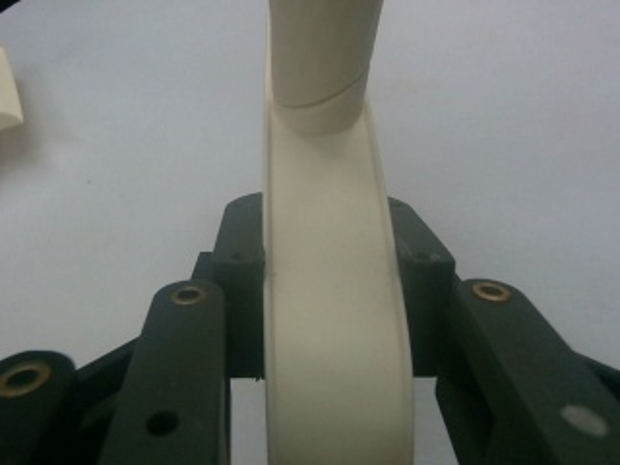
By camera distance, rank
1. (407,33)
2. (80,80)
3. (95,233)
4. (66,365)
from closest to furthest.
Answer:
(66,365)
(95,233)
(407,33)
(80,80)

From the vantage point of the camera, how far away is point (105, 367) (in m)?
0.065

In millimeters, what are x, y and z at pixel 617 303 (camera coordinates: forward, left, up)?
(186, -130, -30)

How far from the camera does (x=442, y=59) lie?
0.312 m

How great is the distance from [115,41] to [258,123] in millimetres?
235

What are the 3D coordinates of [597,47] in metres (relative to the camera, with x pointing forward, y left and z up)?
(0.294, -0.193, 0.125)

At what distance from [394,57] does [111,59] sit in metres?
0.269

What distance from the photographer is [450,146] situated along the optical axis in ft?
0.845

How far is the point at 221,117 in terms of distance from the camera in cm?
31.0

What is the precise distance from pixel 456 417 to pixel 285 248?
0.043 meters

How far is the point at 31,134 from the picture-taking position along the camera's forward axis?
33.7 centimetres

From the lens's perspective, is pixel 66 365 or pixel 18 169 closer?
pixel 66 365

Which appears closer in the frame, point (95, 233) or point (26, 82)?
point (95, 233)

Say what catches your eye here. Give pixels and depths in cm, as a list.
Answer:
- cream handle (330,320): 7.6 cm

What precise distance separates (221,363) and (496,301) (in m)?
0.047

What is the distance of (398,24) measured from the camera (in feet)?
1.155

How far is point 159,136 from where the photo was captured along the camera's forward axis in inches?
12.10

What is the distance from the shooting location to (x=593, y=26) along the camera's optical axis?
309mm
